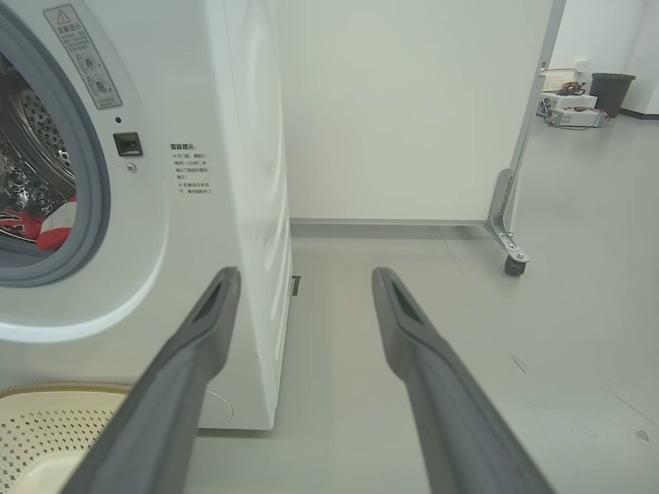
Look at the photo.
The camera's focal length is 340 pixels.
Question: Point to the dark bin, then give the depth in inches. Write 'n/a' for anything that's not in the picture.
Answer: (610, 92), 116 inches

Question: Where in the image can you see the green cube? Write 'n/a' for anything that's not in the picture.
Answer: n/a

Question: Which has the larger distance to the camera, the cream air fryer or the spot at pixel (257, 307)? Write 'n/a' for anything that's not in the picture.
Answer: n/a

